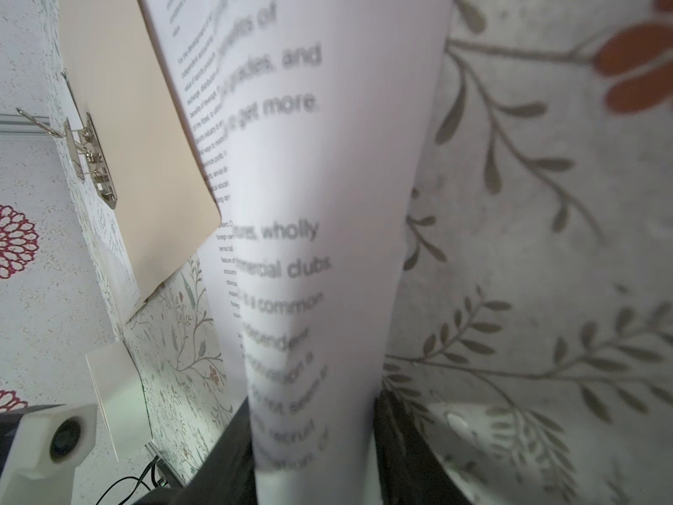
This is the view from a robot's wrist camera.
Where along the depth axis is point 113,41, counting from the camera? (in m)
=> 0.197m.
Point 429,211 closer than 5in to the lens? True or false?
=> True.
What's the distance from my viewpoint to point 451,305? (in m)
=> 0.077m.
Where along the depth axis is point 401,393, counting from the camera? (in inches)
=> 3.8in.
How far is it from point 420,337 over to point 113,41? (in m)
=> 0.279m.
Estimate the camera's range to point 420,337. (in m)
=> 0.086m.
